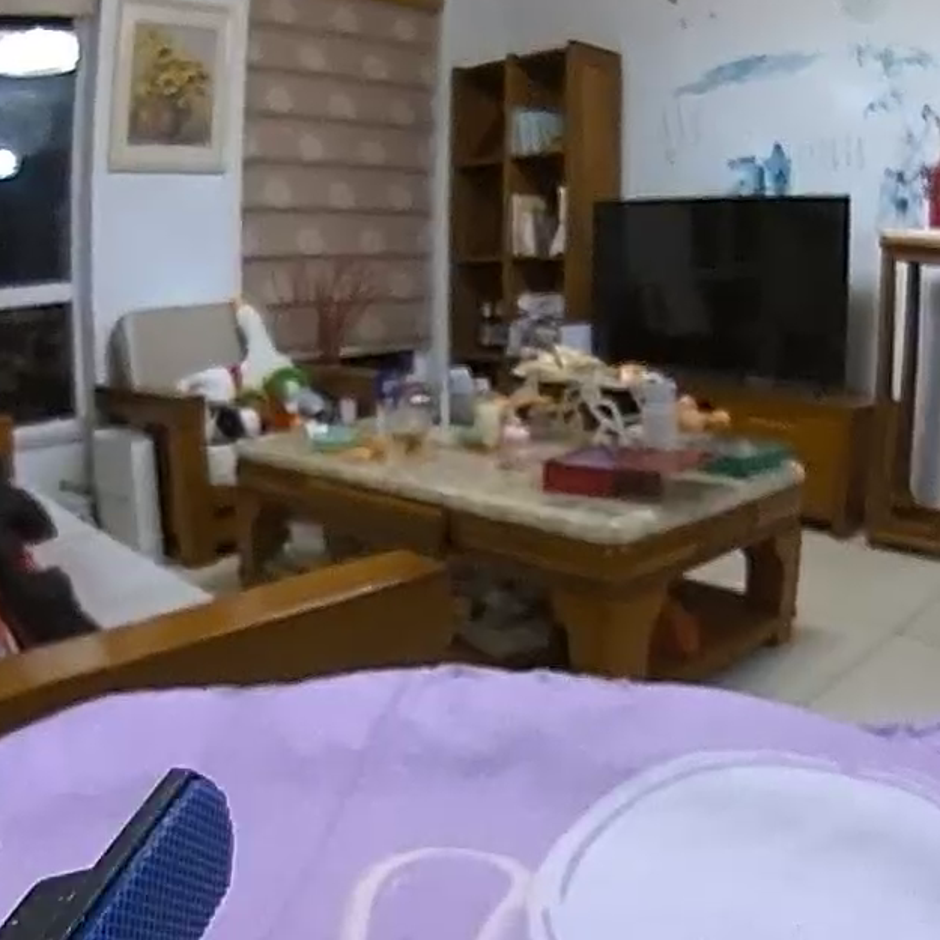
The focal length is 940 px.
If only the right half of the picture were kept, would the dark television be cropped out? no
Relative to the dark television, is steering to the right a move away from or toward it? toward
